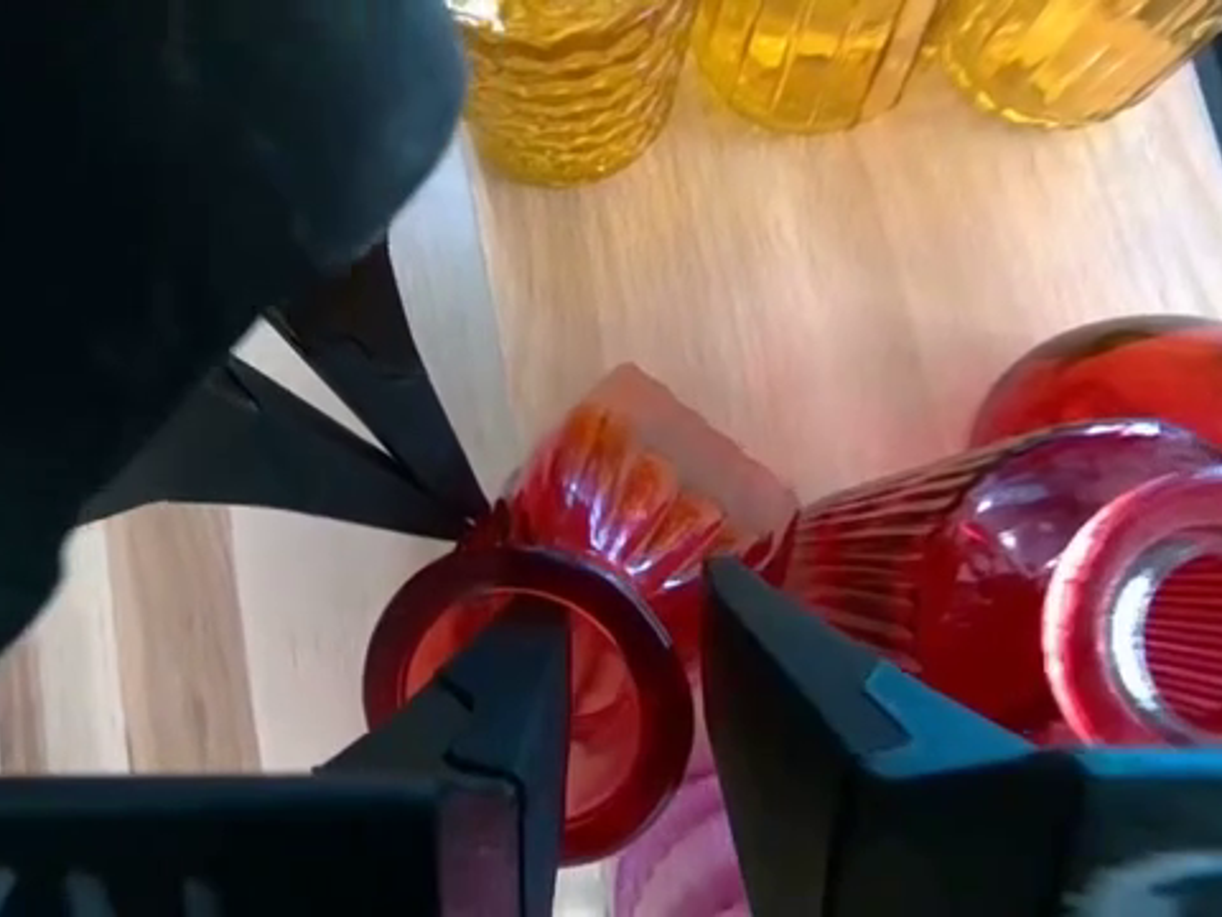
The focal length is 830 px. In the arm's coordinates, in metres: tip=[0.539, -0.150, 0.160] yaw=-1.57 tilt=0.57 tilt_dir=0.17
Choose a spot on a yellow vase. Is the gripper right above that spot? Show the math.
Yellow vase: at (1052, 62)
Going straight down, the gripper lands at: (633, 599)
Gap right in the picture ≈ 0.099 m
Gap up in the picture ≈ 0.125 m
Picture right, in the arm's axes = (cos(yaw), sin(yaw)) = (cos(-1.57), sin(-1.57)) = (0.001, -1.000)
Picture up, in the arm's axes = (-sin(yaw), cos(yaw)) = (1.000, 0.001)
Move = gap right * picture right + gap up * picture up = 0.099 * (0.001, -1.000) + 0.125 * (1.000, 0.001) = (0.125, -0.099) m
New position = tip + move = (0.539, -0.150) + (0.125, -0.099) = (0.664, -0.249) m
Distance to move = sqrt(0.125^2 + (-0.099)^2) = 0.159 m
Lined up (within 0.02 m)? 0.159 >= 0.02, so no
